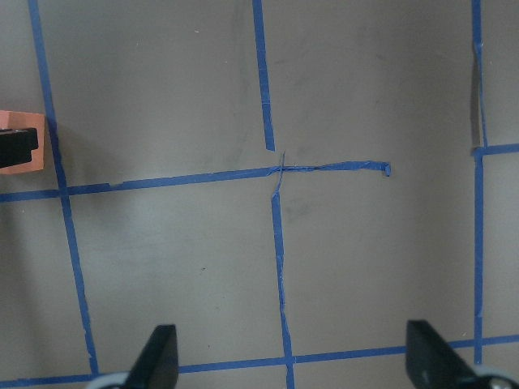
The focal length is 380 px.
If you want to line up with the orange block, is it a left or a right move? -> left
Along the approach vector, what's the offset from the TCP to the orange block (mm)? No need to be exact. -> 226
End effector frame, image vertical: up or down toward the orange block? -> up
